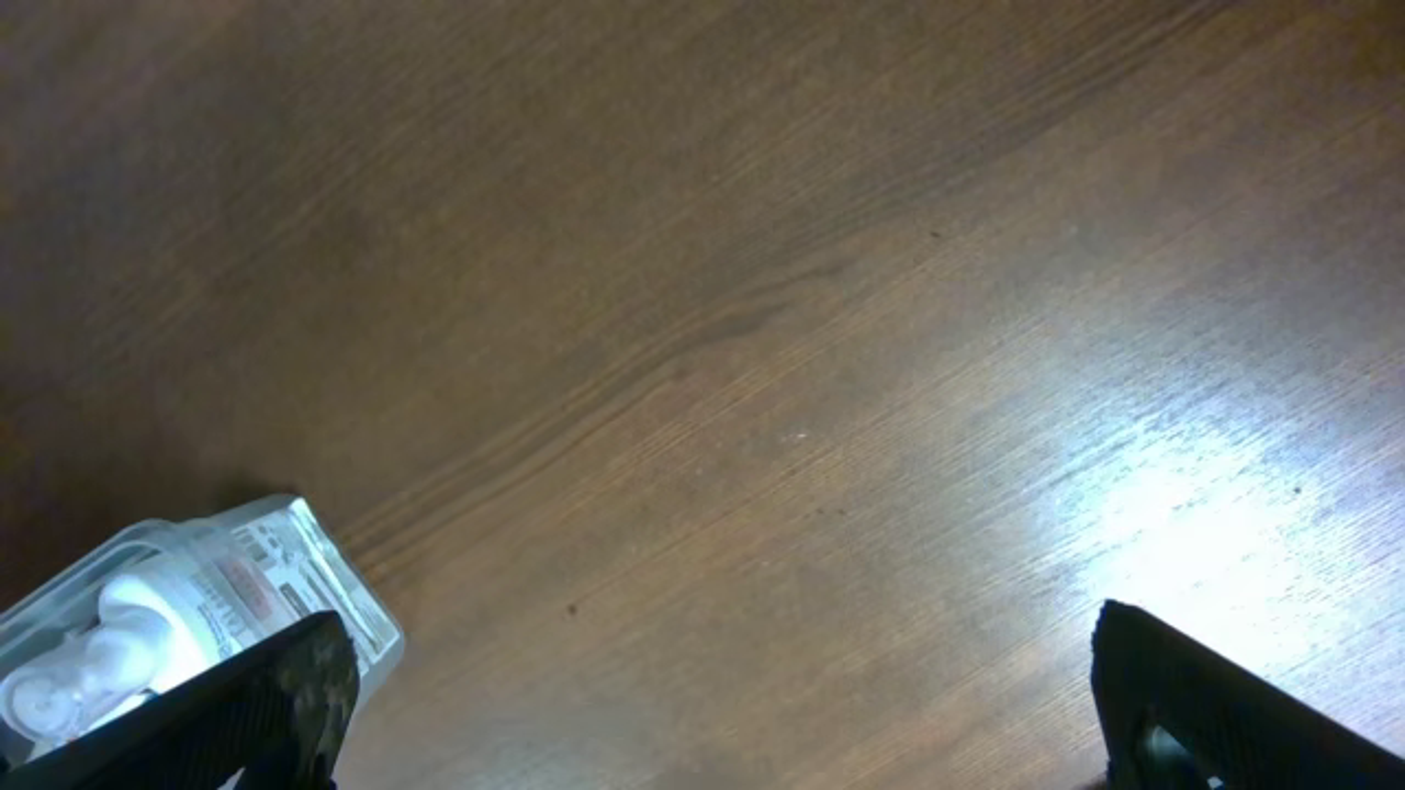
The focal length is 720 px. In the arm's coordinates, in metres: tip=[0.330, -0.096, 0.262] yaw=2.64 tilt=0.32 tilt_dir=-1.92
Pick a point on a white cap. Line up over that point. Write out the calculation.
White cap: pixel (75, 681)
Spot straight below the gripper: (724, 399)
Error right in the picture ≈ -0.250 m
Error up in the picture ≈ -0.099 m
Picture right, in the arm's axes = (cos(yaw), sin(yaw)) = (cos(2.64), sin(2.64)) = (-0.877, 0.481)
Picture up, in the arm's axes = (-sin(yaw), cos(yaw)) = (-0.481, -0.877)
Move = error right × picture right + error up × picture up = -0.250 × (-0.877, 0.481) + (-0.099) × (-0.481, -0.877) = (0.267, -0.033) m
Target = tip + move = (0.330, -0.096) + (0.267, -0.033) = (0.597, -0.129) m
Distance to move = √(0.267² + (-0.033)²) = 0.269 m
Lined up to begin with (within 0.02 m)? 0.269 ≥ 0.02, so no
